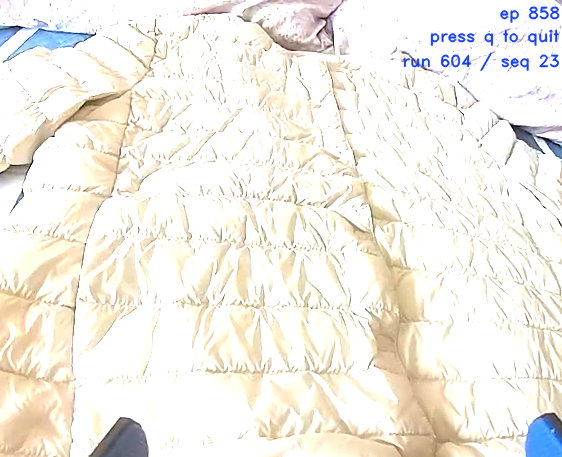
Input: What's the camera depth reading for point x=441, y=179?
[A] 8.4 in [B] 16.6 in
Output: [B]
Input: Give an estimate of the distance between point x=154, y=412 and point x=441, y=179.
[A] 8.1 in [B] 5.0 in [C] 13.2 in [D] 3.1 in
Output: [C]
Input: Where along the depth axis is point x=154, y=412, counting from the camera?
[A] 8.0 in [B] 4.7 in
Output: [A]
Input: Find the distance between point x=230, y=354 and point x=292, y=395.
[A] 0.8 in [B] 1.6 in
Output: [B]
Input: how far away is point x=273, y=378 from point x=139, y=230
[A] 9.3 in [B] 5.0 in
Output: [B]
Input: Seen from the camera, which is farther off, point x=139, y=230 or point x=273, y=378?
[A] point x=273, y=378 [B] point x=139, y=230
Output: [B]
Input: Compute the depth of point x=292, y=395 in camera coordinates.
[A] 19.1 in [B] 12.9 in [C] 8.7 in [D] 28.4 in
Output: [C]
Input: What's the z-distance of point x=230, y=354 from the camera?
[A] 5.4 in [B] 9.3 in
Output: [B]
